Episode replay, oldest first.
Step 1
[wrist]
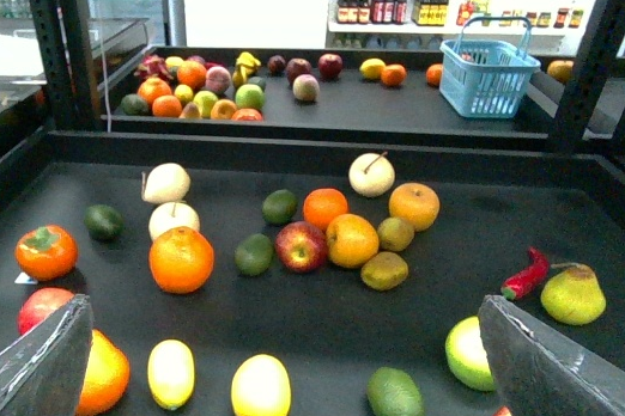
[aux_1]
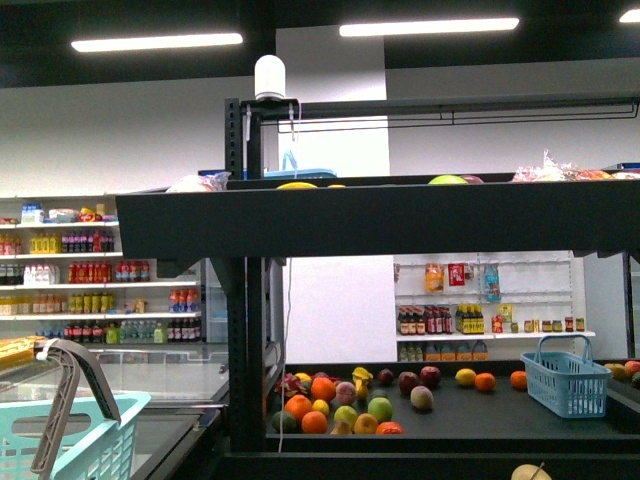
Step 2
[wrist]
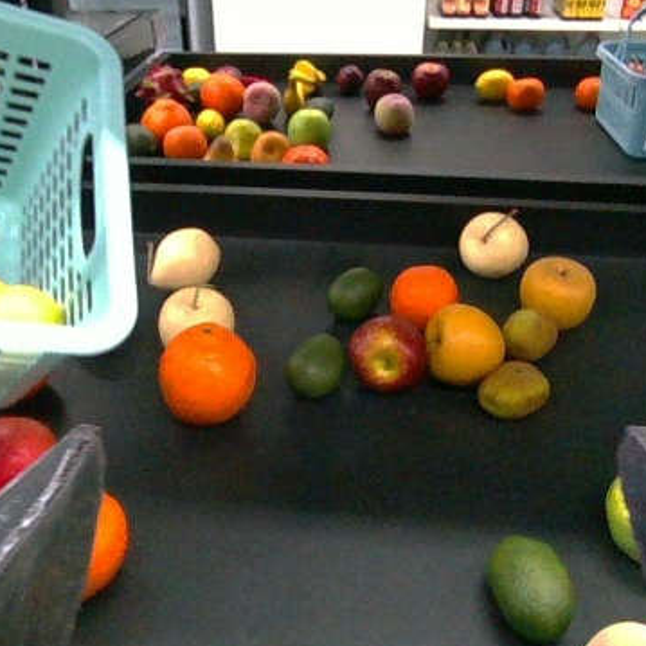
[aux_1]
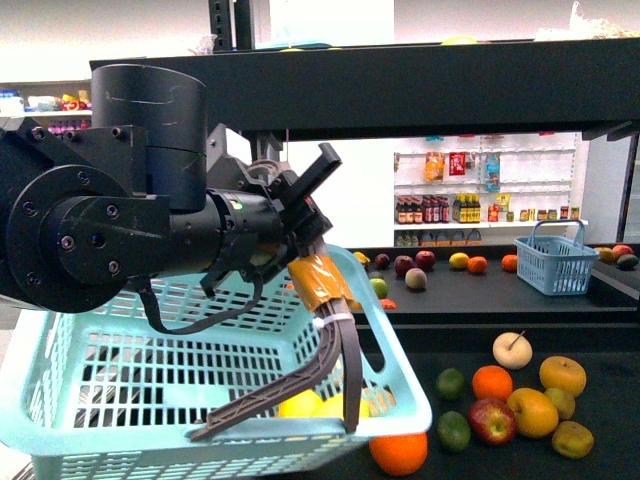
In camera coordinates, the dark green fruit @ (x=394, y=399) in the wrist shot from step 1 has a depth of 51.7 cm.
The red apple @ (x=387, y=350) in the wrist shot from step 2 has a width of 7.8 cm.
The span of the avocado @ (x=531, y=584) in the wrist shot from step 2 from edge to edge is 5.9 cm.
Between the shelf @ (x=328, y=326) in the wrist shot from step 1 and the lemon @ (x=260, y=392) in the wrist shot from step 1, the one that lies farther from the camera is the shelf.
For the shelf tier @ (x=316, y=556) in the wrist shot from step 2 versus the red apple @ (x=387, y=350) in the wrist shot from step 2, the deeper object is the red apple.
